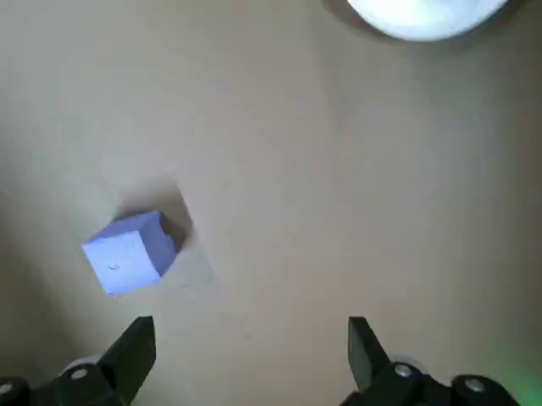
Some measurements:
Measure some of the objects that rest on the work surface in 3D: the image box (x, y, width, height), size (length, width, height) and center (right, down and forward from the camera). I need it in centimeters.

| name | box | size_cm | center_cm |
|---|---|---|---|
| purple cube | [82, 211, 94, 83] | [6.1, 6.0, 6.5] | [-13.9, 4.6, 33.9] |

